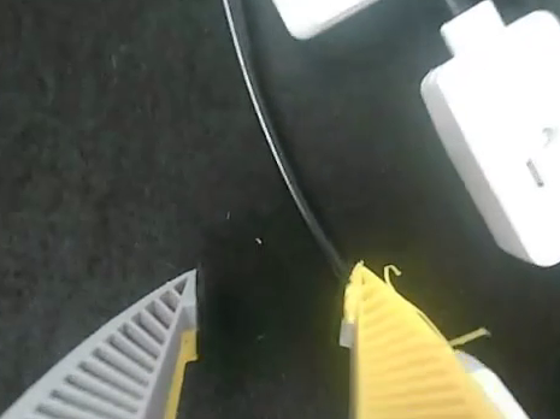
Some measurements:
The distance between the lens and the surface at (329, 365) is 13.3 centimetres.
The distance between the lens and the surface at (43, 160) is 11.9 centimetres.
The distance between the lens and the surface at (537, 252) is 11.8 centimetres.
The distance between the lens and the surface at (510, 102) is 11.4 centimetres.
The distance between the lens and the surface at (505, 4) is 12.4 centimetres.
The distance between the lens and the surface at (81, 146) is 11.9 centimetres.
